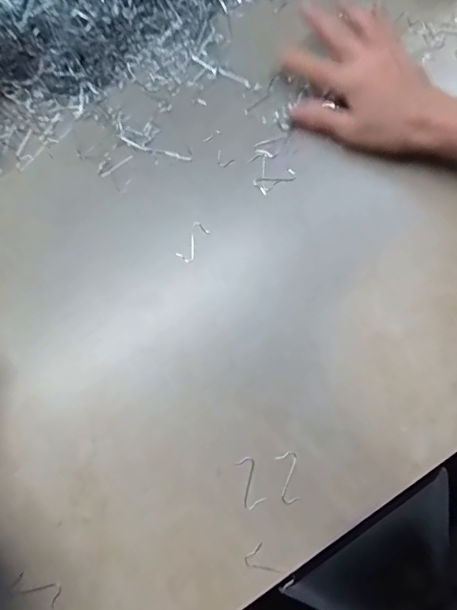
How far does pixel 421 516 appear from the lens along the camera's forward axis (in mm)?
362

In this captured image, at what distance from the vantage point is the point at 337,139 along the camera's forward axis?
1.307 ft

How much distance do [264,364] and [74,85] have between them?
311 millimetres

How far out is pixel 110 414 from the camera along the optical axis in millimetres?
354

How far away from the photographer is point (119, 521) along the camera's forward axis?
33.4cm

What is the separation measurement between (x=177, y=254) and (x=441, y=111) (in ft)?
0.77

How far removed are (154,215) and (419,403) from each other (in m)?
0.26

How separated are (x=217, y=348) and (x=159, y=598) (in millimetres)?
181

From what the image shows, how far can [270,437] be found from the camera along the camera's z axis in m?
0.34

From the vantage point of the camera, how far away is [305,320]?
37.3 centimetres

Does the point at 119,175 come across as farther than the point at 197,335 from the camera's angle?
Yes

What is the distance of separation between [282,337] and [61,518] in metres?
0.21

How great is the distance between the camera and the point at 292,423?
13.74 inches

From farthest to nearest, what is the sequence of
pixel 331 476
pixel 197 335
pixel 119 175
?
pixel 119 175 → pixel 197 335 → pixel 331 476

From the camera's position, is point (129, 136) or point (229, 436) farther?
point (129, 136)

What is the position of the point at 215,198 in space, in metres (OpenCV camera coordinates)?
(-0.012, -0.092, 0.403)

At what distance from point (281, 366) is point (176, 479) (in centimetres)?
11.7

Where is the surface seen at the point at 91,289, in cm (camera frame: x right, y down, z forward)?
(-11.3, -1.3, 38.2)

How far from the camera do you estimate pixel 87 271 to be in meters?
0.39

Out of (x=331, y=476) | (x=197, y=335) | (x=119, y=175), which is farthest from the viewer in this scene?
(x=119, y=175)

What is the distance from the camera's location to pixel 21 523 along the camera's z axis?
33.5 centimetres

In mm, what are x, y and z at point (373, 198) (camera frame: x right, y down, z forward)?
(119, -87, 384)
